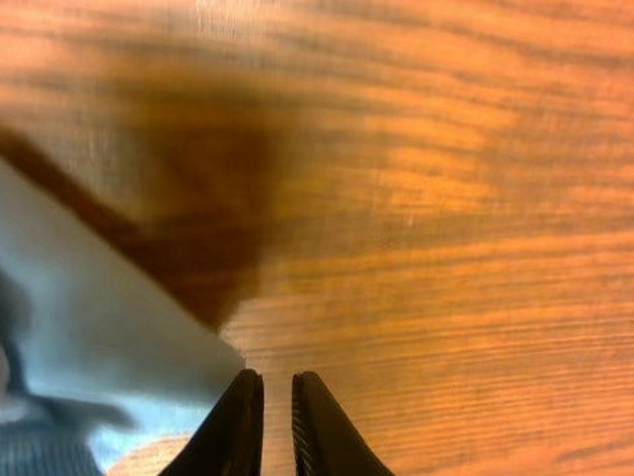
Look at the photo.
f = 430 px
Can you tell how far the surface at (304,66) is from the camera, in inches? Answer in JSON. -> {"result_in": 4.0}
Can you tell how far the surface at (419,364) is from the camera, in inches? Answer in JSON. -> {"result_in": 5.5}
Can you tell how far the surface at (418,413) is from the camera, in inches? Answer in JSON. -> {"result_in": 5.7}
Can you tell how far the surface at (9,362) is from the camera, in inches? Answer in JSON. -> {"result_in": 4.0}
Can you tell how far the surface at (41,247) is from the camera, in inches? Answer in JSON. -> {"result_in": 3.7}
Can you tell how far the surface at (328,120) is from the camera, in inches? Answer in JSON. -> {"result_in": 4.2}
